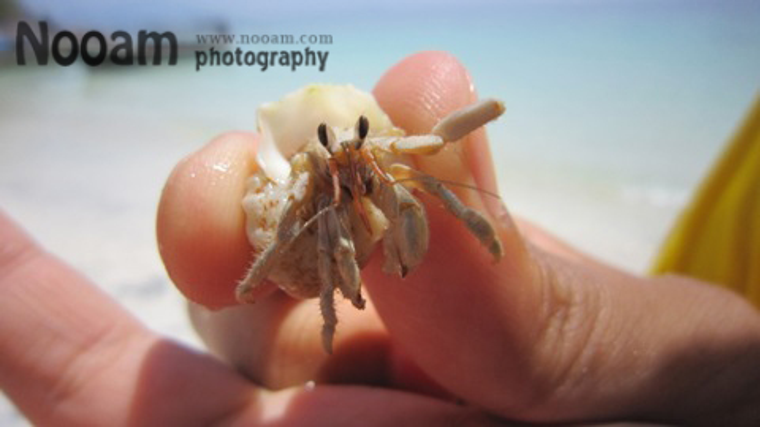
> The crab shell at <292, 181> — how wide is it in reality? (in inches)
0.6 in
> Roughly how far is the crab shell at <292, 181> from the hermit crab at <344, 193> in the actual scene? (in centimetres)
0.6 cm
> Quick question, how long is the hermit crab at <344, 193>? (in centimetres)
3.6 cm
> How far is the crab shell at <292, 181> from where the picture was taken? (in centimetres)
10.4 cm
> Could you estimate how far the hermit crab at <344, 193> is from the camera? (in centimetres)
10.3 cm
